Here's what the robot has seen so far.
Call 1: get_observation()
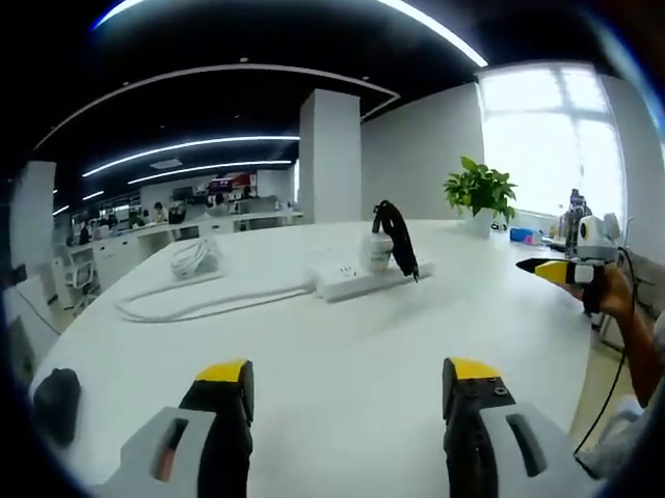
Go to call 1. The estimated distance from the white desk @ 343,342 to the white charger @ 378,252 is 0.142 meters.
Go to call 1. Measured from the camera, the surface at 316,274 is 0.298 meters away.
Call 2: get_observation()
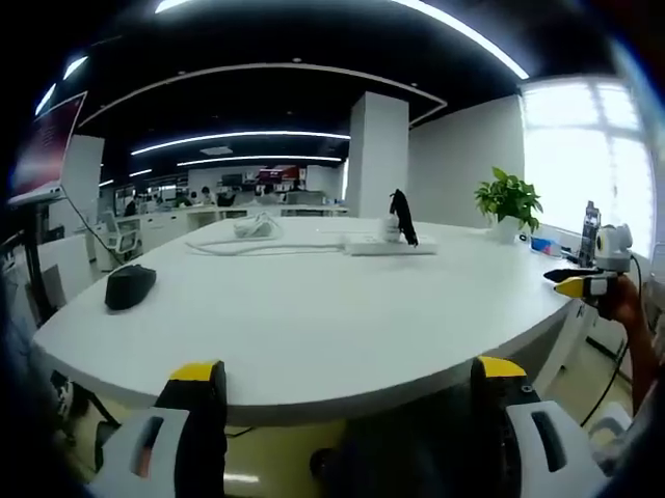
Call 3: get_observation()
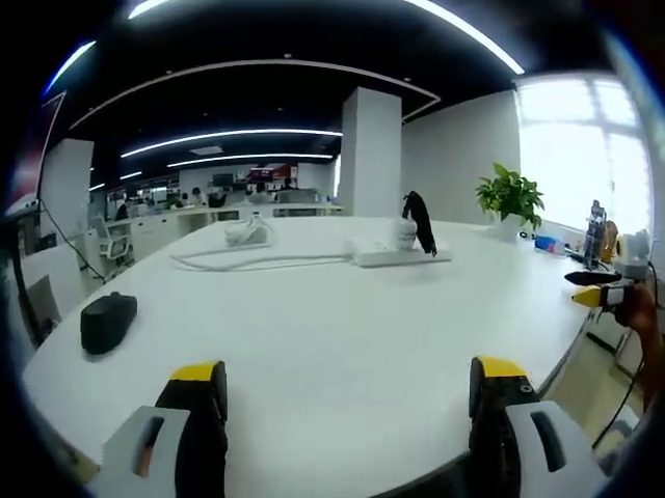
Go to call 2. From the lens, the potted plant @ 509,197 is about 0.774 meters away.
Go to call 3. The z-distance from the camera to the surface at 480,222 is 2.406 meters.
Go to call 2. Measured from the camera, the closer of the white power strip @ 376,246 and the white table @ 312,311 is the white table.
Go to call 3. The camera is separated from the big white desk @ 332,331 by 0.178 meters.
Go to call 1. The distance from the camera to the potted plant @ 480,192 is 0.795 meters.
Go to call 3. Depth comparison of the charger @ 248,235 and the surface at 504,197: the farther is the surface at 504,197.
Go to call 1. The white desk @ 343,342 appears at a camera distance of 0.194 meters.
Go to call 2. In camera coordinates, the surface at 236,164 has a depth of 4.974 meters.
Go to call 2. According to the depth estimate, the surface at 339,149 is 5.237 meters from the camera.
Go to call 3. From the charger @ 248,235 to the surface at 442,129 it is 3.564 meters.
